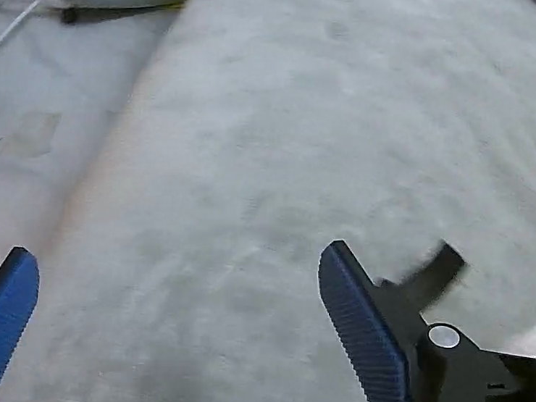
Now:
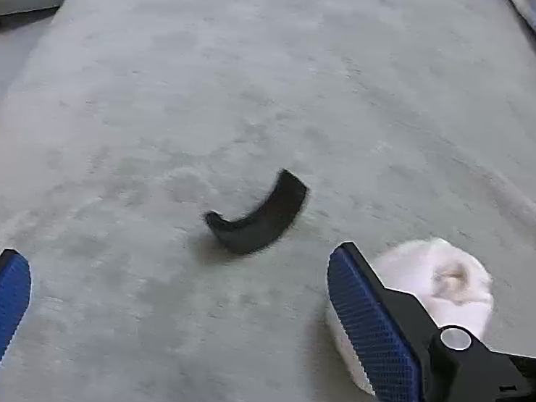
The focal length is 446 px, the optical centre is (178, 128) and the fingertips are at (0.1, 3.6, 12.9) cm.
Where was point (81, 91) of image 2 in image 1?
[226, 121]
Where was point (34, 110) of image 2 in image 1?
[174, 135]
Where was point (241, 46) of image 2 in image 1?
[379, 97]
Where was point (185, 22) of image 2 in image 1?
[322, 61]
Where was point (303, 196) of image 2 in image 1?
[457, 269]
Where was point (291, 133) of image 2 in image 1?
[433, 199]
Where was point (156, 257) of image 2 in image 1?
[321, 318]
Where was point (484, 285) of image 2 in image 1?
out of view
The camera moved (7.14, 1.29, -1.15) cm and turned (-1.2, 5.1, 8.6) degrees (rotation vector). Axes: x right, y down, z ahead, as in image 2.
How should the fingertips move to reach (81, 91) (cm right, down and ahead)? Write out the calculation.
In image 1: (226, 121)
Lens distortion: small
Without the rotation = (226, 121) rotated by (1.2, -5.1, -8.6) degrees = (184, 108)
Shift in x = 184 - 81 = 103 px
Pixels from centre = 184 - 178 = 6 px
Depth = (focal length × move right - pixels from centre × move ahead) / shift = (446 × 7.14 - 6 × (-1.15)) / 103 = (3184.44 - (-6.9)) / 103 = 3191.34 / 103 = 31.0 cm
Right of the camera = (x - centre x) × depth / focal length = (81 - 178) × 31.0 / 446 = -6.7 cm
Down from the camera = (y - centre y) × depth / focal length = (91 - 128) × 31.0 / 446 = -2.6 cm
From the fingertips = (right, down, depth) - fingertips = (-6.7, -2.6, 31.0) - (0.1, 3.6, 12.9) = (-6.8, -6.2, 18.1) cm
Would closing now pinch that exact spot? no
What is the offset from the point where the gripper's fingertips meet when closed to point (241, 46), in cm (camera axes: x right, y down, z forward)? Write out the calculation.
In image 1: (379, 97)
Lens distortion: too large to triangulate
Estimated depth ≈ 34.0 cm
Right of the camera ≈ 4.9 cm
Down from the camera ≈ -6.4 cm
From the fingertips = (right, down, depth) - fingertips = (4.9, -6.4, 34.0) - (0.1, 3.6, 12.9) = (4.8, -10.0, 21.1) cm
Would closing now pinch that exact spot? no
